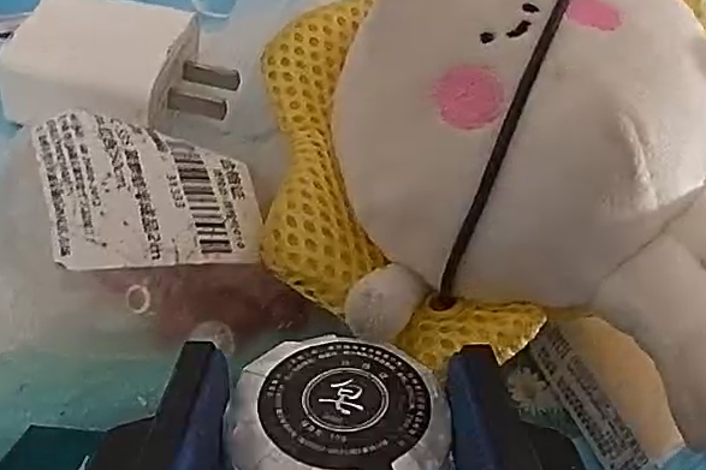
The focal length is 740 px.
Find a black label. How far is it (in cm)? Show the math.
Location: (338, 402)
Opposite edges: (268, 375), (423, 436)
Apparent size = √((423 − 268)² + (436 − 375)²) = 167 px
Real size ≈ 2.7 cm
Distance from the camera = focal length × real size / apparent size = 740 × 2.7 / 167 = 12.0 cm
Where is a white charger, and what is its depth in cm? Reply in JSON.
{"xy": [104, 55], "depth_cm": 17.7}
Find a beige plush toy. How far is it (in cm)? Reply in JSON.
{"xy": [532, 109], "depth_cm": 12.9}
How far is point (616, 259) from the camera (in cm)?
12.8
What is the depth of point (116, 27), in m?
0.18
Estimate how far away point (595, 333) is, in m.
0.15
